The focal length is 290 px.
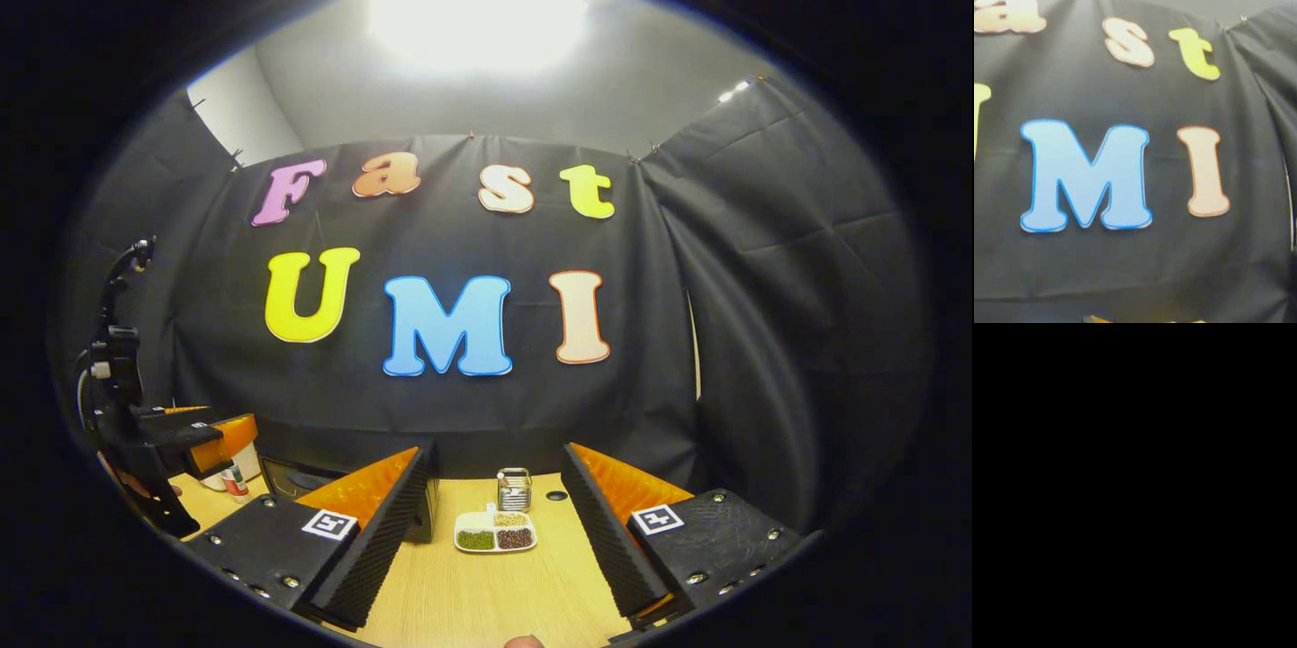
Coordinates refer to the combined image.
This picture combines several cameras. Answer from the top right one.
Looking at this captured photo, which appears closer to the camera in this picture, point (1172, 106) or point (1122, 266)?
point (1122, 266)

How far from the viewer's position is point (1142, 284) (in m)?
0.754

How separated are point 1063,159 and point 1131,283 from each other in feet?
1.417

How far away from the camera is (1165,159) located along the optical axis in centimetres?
91.3

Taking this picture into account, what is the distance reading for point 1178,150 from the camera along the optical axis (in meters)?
0.956

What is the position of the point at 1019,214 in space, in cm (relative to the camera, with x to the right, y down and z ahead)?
(-27.8, 14.8, 63.7)

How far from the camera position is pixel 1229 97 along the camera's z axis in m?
1.234

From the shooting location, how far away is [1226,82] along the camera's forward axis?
1.275 meters

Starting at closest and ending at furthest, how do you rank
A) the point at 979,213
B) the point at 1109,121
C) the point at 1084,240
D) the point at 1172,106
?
1. the point at 979,213
2. the point at 1084,240
3. the point at 1109,121
4. the point at 1172,106

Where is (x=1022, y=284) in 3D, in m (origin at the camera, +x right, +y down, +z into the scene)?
(-0.255, 0.342, 0.593)

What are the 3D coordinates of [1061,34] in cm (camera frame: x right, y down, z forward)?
(-21.2, -52.4, 92.2)

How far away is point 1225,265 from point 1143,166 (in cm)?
50.0

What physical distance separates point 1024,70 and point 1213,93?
2.560ft

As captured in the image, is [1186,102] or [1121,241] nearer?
[1121,241]

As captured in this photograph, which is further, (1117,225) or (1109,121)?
(1109,121)

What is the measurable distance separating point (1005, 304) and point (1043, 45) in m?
0.906

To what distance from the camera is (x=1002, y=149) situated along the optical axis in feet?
2.186

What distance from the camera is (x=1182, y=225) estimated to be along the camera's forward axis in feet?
2.855

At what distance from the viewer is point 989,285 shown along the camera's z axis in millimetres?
552

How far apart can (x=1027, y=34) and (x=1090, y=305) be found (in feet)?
3.233

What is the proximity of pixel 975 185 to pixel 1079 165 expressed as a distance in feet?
0.925

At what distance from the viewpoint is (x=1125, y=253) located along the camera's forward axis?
75.0 cm

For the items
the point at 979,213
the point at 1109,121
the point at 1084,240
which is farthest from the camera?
the point at 1109,121
